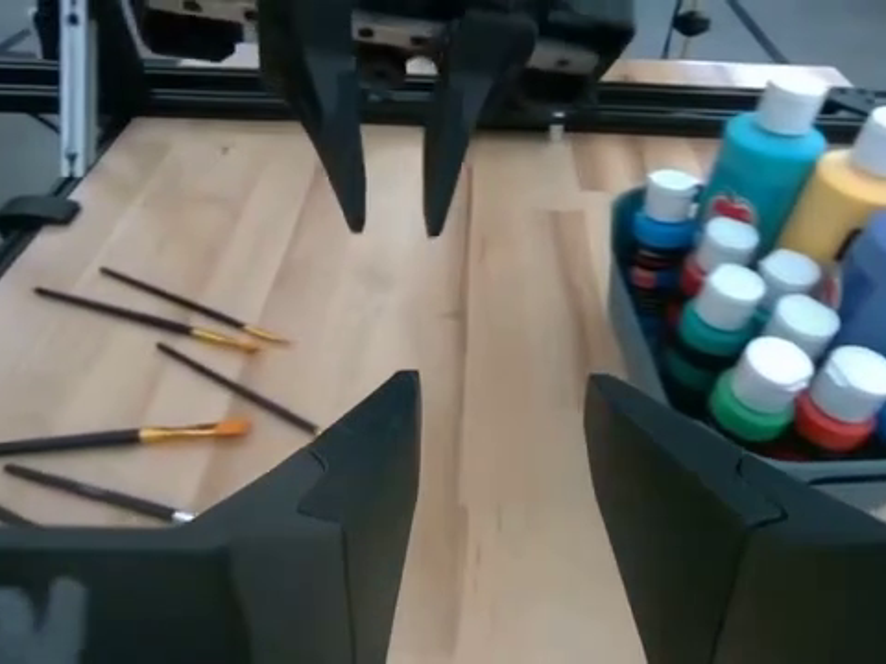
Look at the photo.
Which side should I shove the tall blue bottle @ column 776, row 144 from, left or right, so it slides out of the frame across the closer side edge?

Left

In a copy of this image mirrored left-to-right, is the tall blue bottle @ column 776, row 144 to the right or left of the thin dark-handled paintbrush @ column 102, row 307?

Left

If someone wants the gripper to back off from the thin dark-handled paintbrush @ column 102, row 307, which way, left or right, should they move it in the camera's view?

Right

